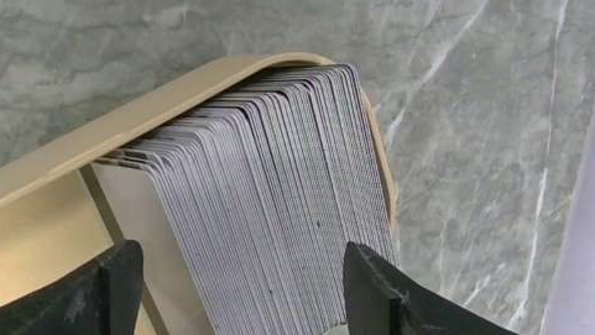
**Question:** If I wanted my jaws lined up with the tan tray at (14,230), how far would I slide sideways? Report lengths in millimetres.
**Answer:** I'd say 76 mm to the left.

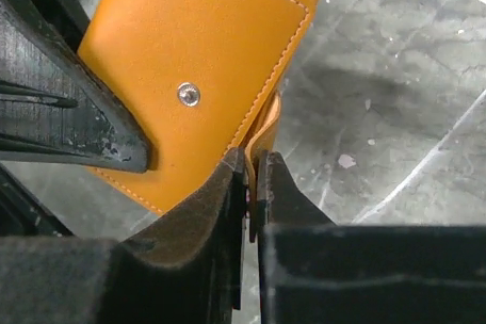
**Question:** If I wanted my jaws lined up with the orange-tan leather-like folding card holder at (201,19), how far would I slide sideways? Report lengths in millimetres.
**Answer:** I'd say 20 mm to the left.

